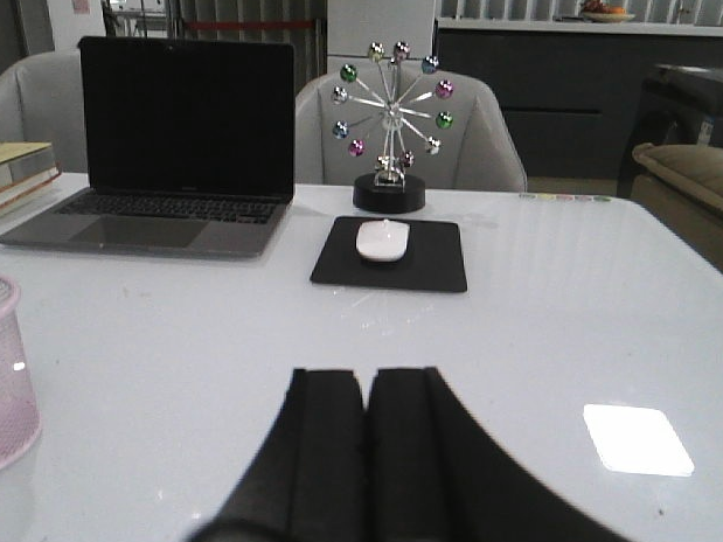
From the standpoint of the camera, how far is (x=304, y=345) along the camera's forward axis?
0.487 m

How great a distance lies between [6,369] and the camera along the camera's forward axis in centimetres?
34.1

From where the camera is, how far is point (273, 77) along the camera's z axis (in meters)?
0.775

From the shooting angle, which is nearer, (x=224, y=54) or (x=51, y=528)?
(x=51, y=528)

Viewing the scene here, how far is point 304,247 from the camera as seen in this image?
67.8 cm

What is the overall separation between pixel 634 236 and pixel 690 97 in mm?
1325

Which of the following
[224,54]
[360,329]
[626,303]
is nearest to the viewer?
[360,329]

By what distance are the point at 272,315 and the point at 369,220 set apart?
0.275 m

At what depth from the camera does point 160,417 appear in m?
0.398

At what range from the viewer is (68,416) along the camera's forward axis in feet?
1.305

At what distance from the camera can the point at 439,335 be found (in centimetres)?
50.7

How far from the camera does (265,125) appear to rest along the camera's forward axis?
0.793 meters

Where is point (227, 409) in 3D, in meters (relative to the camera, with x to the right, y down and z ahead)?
(-0.095, 0.097, 0.408)

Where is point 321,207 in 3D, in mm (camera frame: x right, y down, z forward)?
(-56, -90, 807)

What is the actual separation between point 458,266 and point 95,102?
55.7 centimetres

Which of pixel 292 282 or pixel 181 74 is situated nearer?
pixel 292 282

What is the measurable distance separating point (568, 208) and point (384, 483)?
31.72 inches

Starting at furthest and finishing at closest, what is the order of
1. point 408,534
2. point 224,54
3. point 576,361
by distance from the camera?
1. point 224,54
2. point 576,361
3. point 408,534

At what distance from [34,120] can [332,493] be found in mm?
1303

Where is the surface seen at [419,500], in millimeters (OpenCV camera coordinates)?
(8, 33, 84)

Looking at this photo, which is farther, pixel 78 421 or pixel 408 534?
pixel 78 421

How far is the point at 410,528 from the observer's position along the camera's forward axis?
0.259 feet

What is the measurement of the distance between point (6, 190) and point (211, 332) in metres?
0.433
